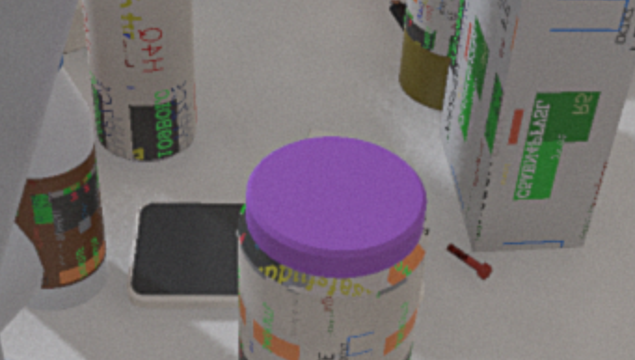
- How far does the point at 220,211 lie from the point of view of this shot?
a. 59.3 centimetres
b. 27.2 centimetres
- a. 59.3 centimetres
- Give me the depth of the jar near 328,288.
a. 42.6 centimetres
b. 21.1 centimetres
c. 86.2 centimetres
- a. 42.6 centimetres
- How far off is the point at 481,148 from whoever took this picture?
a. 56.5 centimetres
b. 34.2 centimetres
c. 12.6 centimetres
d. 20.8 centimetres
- a. 56.5 centimetres
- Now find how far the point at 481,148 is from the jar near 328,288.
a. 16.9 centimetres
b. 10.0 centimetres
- a. 16.9 centimetres
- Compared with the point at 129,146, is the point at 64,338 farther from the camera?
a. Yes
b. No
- b. No
